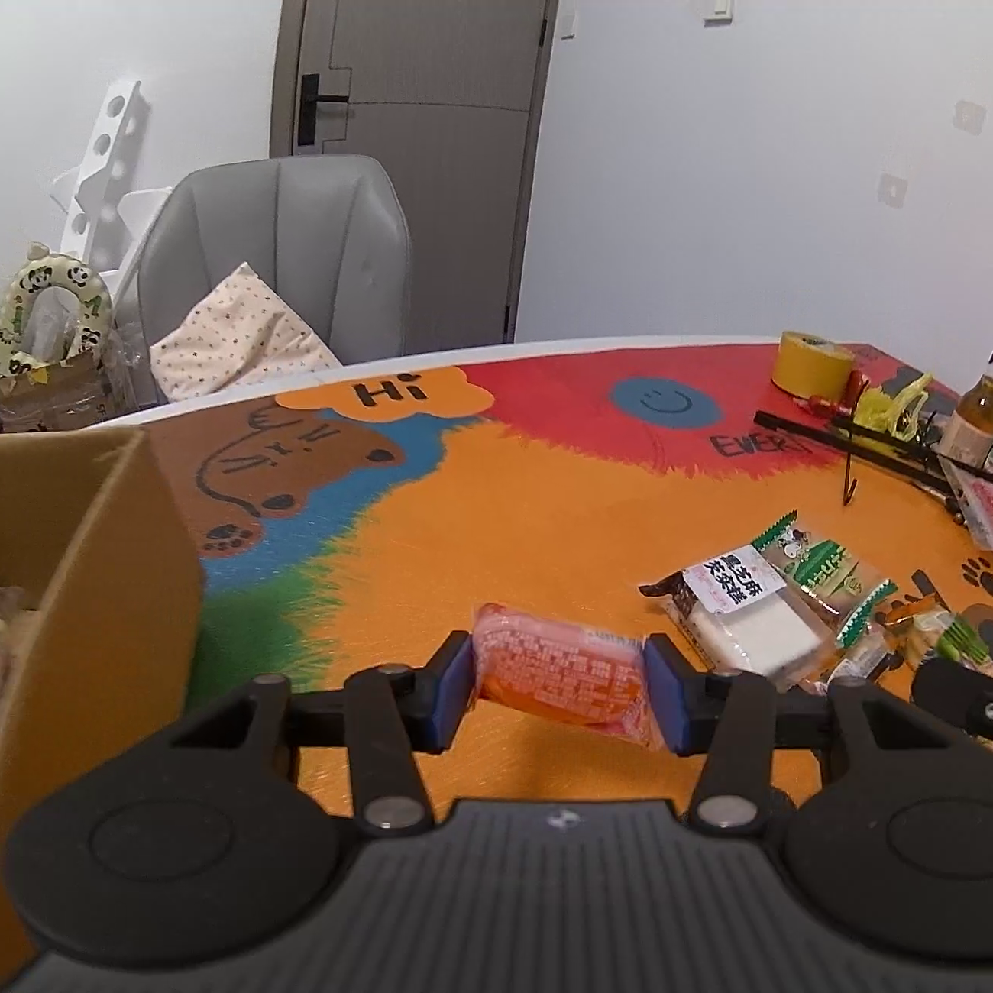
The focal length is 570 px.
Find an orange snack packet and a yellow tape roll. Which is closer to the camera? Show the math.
Orange snack packet: at (568, 674), depth ≈ 14.0 cm
Yellow tape roll: at (810, 367), depth ≈ 50.4 cm
Comparison: 14.0 < 50.4
Answer: orange snack packet
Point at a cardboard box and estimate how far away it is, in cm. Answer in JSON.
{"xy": [72, 519], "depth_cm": 17.0}
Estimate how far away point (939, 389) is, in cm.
67.6
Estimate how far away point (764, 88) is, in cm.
85.5
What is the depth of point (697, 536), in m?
0.325
